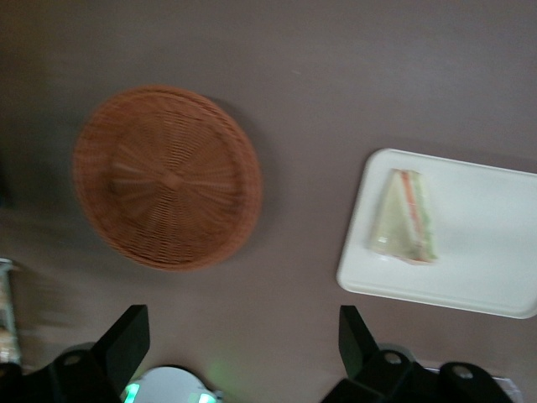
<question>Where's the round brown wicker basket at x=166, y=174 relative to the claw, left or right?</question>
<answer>For alignment with the round brown wicker basket at x=166, y=174, the direction of travel is left.</answer>
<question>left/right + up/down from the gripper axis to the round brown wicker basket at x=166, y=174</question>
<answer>In the gripper's own frame, pointing the fingers straight at the round brown wicker basket at x=166, y=174 calls for a shift of 6.2 inches to the left and 1.6 inches up.</answer>
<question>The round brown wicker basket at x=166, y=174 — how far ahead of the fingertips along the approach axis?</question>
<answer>Projected onto the approach axis, the distance from the fingertips to the round brown wicker basket at x=166, y=174 comes to 15.2 inches.</answer>
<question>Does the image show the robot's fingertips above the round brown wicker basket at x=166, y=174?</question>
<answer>No.</answer>
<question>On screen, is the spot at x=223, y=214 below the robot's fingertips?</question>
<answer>No.</answer>
